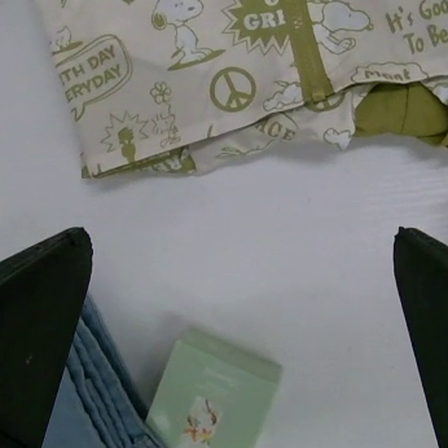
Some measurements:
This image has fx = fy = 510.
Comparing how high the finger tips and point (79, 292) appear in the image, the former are higher.
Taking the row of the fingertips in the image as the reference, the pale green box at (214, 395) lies below it.
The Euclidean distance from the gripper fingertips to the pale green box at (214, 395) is 23.8 cm.
